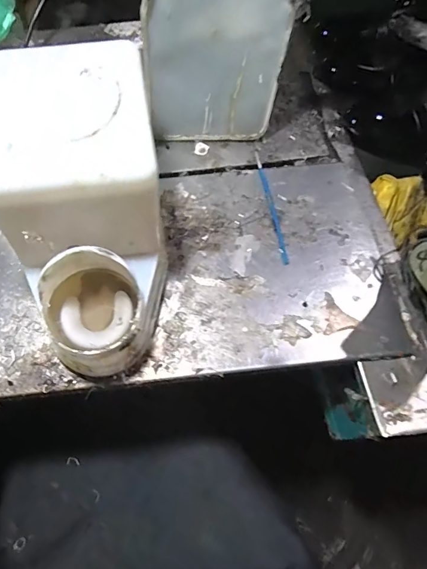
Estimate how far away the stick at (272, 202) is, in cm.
43.9
